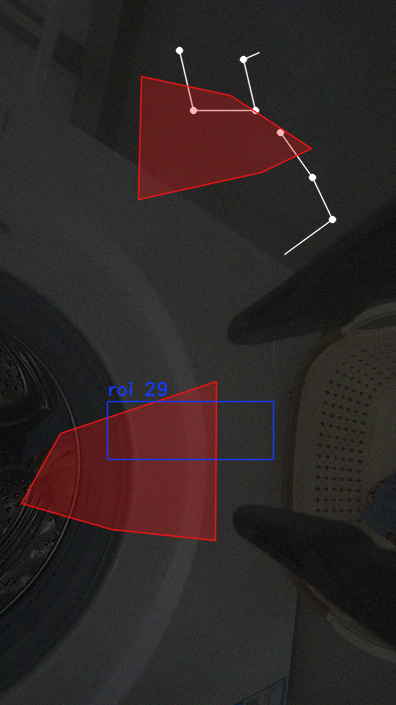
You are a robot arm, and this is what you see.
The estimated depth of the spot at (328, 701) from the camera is 43.4 centimeters.
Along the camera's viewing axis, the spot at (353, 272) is 8.0 centimeters out.
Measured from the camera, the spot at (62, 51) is 137.6 centimeters away.
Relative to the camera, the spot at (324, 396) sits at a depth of 46.0 centimeters.
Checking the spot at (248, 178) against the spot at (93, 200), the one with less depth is the spot at (93, 200).
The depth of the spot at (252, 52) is 87.2 centimeters.
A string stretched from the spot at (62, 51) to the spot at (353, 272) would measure 165.8 centimeters.
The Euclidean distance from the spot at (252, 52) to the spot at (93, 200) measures 72.8 centimeters.
